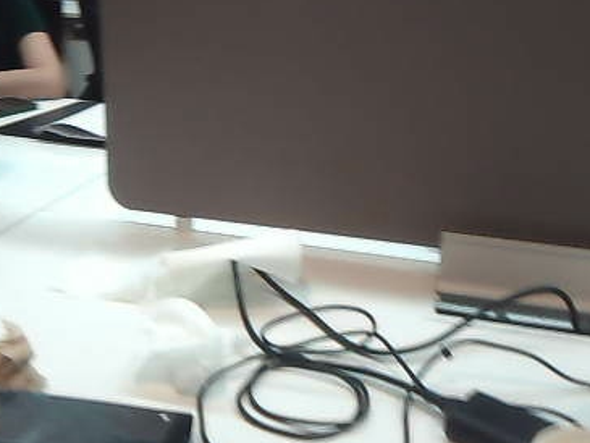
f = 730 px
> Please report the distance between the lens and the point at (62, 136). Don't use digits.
One hundred thirty-three centimetres
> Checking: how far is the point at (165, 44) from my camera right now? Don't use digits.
Eighty-five centimetres
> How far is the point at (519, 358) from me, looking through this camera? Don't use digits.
Sixty-eight centimetres
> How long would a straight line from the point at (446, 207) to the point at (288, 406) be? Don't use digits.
Thirty-six centimetres
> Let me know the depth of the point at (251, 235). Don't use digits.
Ninety-two centimetres
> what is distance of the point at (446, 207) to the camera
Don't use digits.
Eighty-four centimetres
